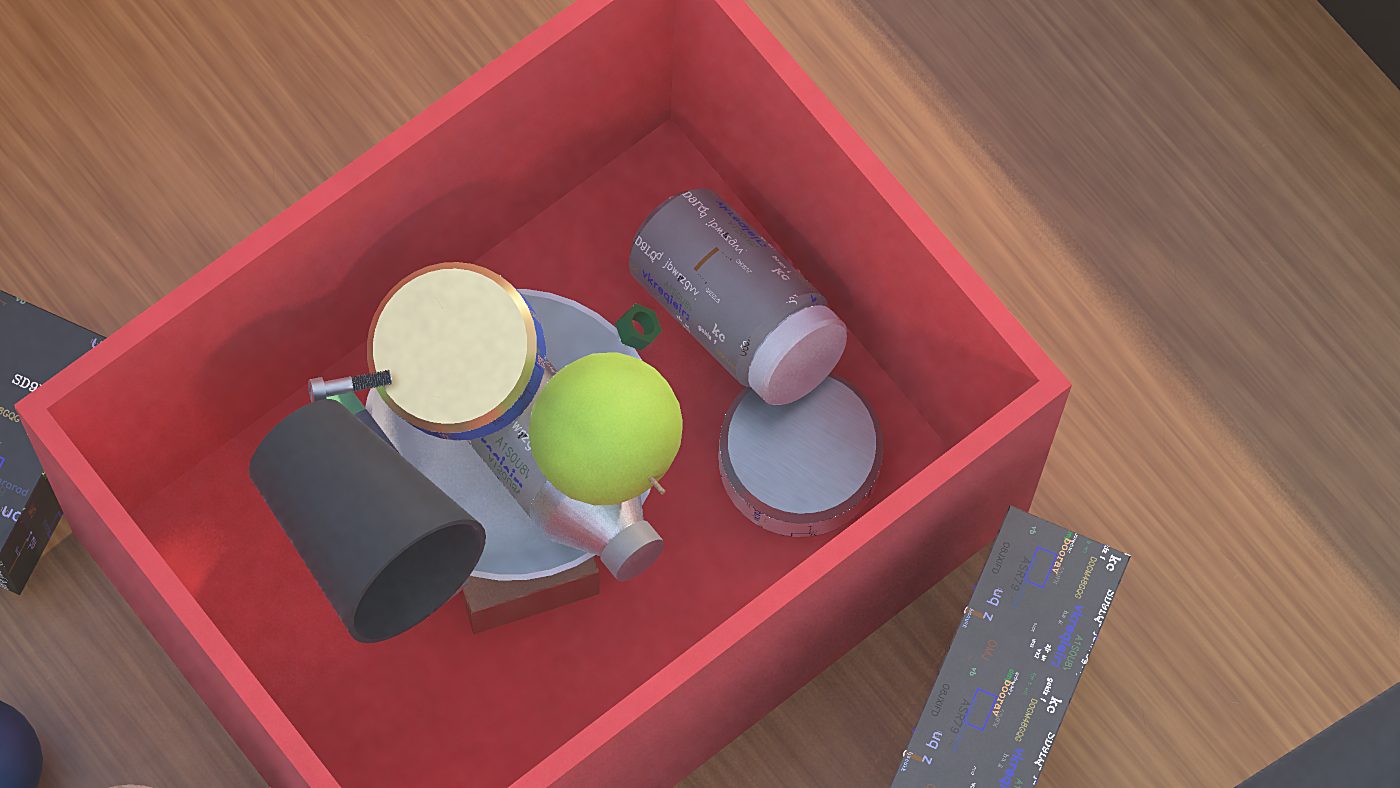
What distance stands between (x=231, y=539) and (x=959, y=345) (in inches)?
15.84

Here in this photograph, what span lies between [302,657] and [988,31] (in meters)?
0.51

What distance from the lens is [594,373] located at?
1975 millimetres

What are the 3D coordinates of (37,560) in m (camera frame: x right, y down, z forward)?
(-0.344, 0.087, 2.146)

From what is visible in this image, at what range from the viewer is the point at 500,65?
200.1 cm

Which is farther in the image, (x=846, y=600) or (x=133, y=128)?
(x=133, y=128)

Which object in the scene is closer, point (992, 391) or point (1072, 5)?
point (992, 391)

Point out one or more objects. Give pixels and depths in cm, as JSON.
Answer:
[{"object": "cup", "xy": [364, 520], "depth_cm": 193.4}]

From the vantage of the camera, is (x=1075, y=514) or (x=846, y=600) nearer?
(x=846, y=600)

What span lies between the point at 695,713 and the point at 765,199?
313 mm

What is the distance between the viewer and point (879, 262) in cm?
206.2

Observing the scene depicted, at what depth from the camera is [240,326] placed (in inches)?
80.06

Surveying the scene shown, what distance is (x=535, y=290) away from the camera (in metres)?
2.20

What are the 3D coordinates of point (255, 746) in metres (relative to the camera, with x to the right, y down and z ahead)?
(-0.218, 0.172, 2.020)

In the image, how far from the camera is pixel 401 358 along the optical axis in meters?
2.02

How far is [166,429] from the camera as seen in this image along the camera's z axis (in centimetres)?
208.5

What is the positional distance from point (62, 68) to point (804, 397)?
44.6cm

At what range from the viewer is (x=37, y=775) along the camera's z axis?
2.08m
